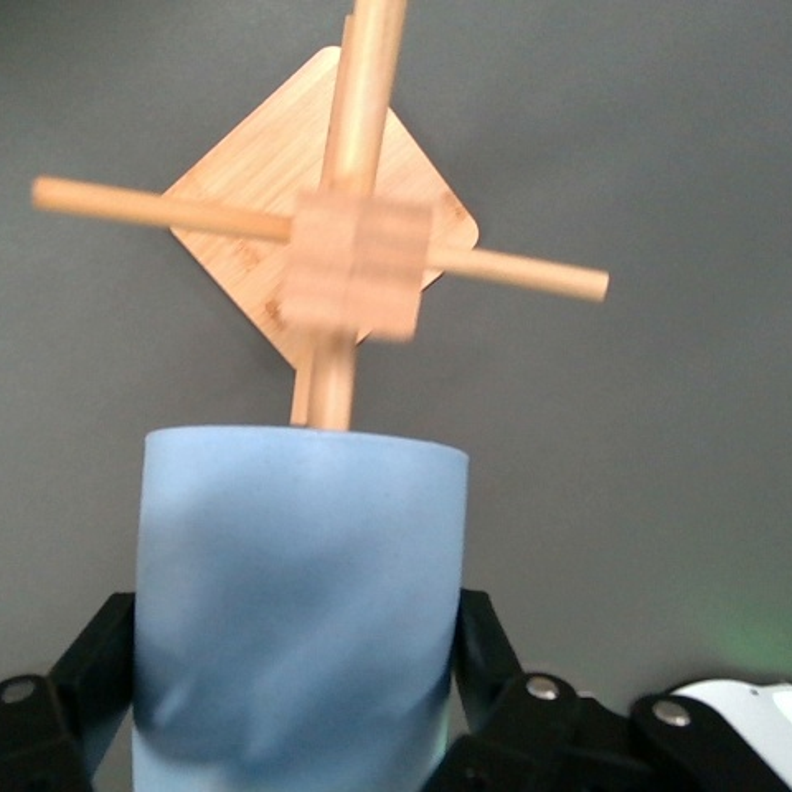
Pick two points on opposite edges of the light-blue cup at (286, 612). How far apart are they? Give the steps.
Real size: about 6.7 cm
Edge pixels: (136, 606), (456, 619)
Apparent size = sqrt((456 - 136)^2 + (619 - 606)^2) = 320 px
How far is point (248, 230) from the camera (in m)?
0.22
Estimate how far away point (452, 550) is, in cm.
13.8
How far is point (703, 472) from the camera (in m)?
0.51
